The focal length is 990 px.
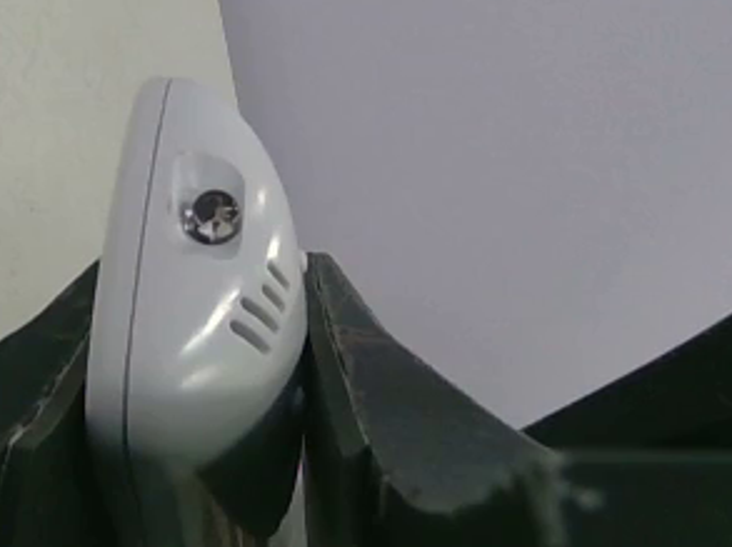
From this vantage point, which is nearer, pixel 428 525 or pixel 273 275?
pixel 428 525

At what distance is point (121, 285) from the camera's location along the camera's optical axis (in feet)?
0.293

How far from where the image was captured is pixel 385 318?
857 millimetres

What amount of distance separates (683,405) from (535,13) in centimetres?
71.7

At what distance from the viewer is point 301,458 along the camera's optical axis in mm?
122

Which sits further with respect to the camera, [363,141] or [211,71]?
[363,141]

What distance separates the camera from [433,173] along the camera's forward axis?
33.43 inches

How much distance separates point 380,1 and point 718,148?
11.96 inches

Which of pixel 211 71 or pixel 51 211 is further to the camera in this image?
pixel 211 71

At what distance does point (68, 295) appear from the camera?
4.64 inches

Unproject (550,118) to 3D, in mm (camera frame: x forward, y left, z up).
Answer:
(831, -153, 130)

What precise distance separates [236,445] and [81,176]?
1.444ft

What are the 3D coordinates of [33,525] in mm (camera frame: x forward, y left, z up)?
(74, 25, -19)

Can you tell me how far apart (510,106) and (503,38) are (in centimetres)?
5.9

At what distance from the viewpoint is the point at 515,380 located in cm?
83.8

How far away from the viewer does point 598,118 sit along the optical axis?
0.825 meters

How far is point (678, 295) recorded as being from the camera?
0.816 meters

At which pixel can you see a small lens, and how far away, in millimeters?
(213,216), 96 millimeters
